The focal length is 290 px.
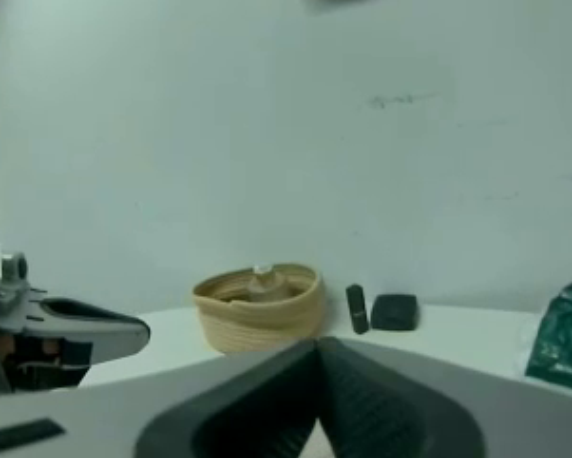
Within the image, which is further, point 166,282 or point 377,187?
point 166,282

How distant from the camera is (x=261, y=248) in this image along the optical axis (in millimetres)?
525

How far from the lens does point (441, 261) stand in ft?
1.294

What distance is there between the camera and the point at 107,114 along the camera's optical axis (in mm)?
597

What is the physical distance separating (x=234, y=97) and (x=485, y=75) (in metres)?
0.380

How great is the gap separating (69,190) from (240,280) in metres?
0.674

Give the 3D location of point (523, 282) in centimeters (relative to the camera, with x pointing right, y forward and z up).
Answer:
(35.1, 34.8, -8.9)

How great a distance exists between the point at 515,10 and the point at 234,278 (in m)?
0.604

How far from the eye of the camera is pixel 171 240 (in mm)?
625

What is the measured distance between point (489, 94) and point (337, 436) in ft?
1.313

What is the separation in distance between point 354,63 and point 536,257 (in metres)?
0.387

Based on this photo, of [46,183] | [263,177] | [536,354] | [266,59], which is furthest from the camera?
[46,183]

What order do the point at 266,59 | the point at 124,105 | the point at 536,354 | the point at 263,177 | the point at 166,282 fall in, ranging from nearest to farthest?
1. the point at 536,354
2. the point at 266,59
3. the point at 263,177
4. the point at 124,105
5. the point at 166,282

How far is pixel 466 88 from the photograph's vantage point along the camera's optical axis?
0.992ft

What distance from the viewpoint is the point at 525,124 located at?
0.284m

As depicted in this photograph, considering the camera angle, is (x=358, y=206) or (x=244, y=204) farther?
(x=244, y=204)

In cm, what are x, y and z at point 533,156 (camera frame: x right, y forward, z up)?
(32.4, 29.2, 8.8)

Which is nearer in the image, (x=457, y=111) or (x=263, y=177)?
(x=457, y=111)

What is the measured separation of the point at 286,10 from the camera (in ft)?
1.183

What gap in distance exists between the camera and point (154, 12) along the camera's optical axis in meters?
0.452

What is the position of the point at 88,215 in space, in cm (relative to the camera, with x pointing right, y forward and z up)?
(-58.3, 76.7, 2.8)

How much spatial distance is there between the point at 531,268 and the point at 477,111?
0.245 meters

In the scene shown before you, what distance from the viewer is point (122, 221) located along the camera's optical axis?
692 mm
